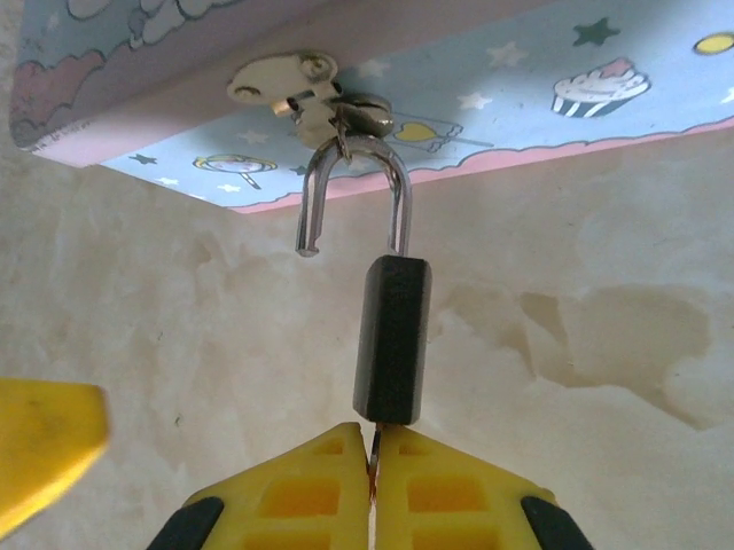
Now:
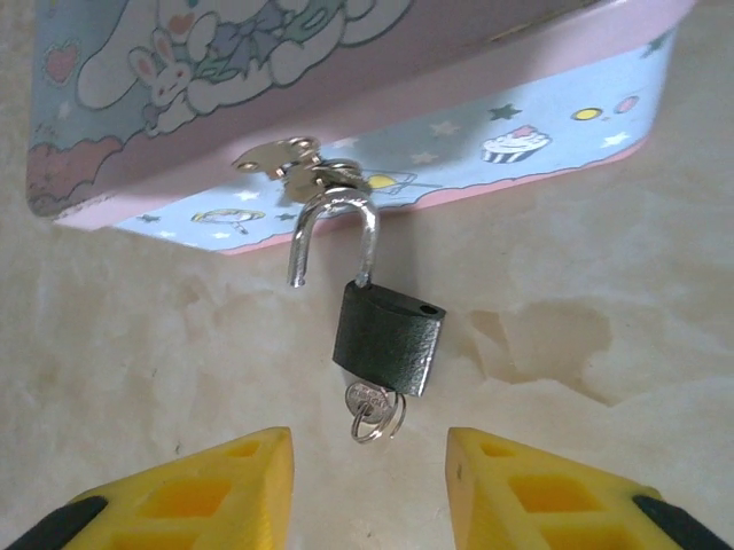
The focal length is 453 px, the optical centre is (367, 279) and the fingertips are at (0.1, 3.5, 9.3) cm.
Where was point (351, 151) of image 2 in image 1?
[380, 83]
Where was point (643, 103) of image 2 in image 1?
out of view
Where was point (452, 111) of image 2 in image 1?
[520, 23]
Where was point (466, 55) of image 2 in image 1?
out of view
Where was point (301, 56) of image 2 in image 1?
out of view
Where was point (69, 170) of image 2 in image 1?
[50, 91]
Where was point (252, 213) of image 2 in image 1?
[263, 163]
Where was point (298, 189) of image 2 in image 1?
[312, 131]
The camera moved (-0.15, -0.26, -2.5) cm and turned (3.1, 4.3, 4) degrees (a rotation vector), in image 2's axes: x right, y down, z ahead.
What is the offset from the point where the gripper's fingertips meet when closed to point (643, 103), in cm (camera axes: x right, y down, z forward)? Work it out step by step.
Match in image 1: out of view, so can't triangulate
Depth ~ 10.2 cm
Right of the camera = (x - centre x) * depth / focal length = (643 - 367) * 10.2 / 453 = 6.2 cm
Down from the camera = (y - centre y) * depth / focal length = (103 - 279) * 10.2 / 453 = -4.0 cm
Offset = (right, down, depth) - fingertips = (6.2, -4.0, 10.2) - (0.1, 3.5, 9.3) = (6.1, -7.5, 0.9) cm
Between the fingers? no
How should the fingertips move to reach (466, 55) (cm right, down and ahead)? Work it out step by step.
Match in image 1: out of view, so can't triangulate
Depth ~ 7.5 cm
Right of the camera = (x - centre x) * depth / focal length = (466 - 367) * 7.5 / 453 = 1.6 cm
Down from the camera = (y - centre y) * depth / focal length = (55 - 279) * 7.5 / 453 = -3.7 cm
Offset = (right, down, depth) - fingertips = (1.6, -3.7, 7.5) - (0.1, 3.5, 9.3) = (1.5, -7.2, -1.8) cm
Between the fingers? no
